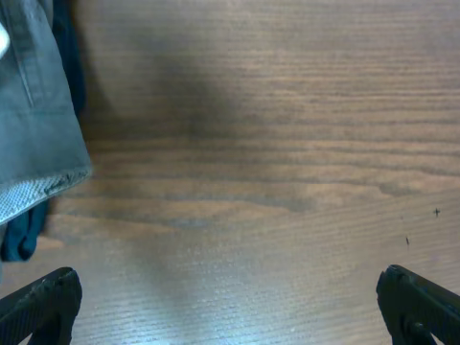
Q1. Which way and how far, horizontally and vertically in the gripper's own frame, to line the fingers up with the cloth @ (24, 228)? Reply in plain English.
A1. Move 11.5 cm to the left and 3.2 cm down.

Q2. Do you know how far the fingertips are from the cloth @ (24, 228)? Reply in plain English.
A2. roughly 13.9 cm

